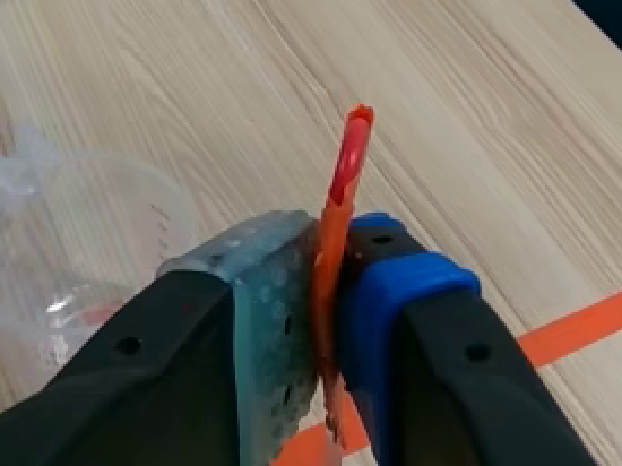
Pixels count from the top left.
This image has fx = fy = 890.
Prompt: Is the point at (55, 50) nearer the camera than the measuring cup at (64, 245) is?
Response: No.

